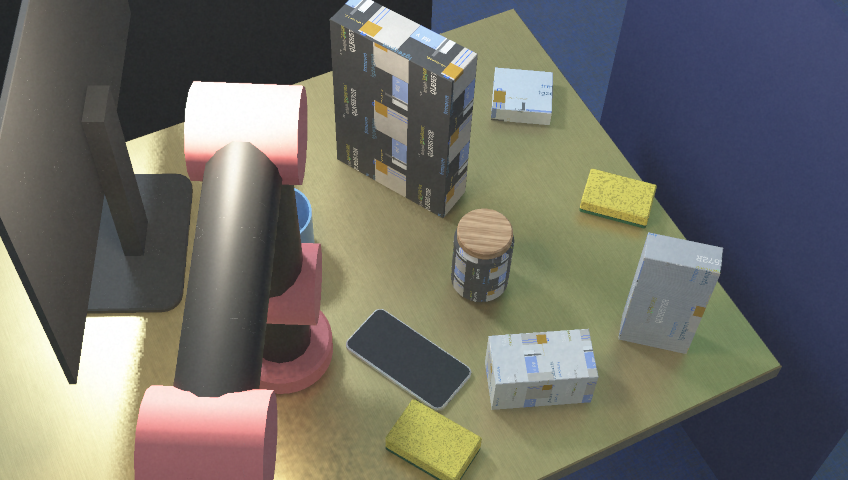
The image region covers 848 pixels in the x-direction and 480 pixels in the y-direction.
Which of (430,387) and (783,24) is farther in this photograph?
(783,24)

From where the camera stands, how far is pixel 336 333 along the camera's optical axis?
4.978ft

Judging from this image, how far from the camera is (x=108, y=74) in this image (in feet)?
4.888

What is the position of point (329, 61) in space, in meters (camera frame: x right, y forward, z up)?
(-0.174, 2.197, 0.329)

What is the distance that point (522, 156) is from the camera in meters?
1.689

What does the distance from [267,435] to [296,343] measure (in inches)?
18.19

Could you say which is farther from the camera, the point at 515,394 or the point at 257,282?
the point at 515,394

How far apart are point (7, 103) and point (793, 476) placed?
1519 millimetres

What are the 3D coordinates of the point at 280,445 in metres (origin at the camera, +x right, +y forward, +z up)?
(-0.172, 1.427, -0.246)

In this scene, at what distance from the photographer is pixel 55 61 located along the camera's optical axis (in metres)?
1.242

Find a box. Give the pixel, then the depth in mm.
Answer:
(670,292), 1412 mm

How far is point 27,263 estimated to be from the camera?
113.2 cm

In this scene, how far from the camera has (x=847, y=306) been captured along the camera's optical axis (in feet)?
5.708

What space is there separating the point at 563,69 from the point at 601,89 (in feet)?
0.361

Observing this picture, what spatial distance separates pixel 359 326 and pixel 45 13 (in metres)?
0.554

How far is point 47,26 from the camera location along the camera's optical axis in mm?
1213

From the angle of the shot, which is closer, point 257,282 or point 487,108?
point 257,282

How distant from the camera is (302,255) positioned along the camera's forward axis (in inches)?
52.13
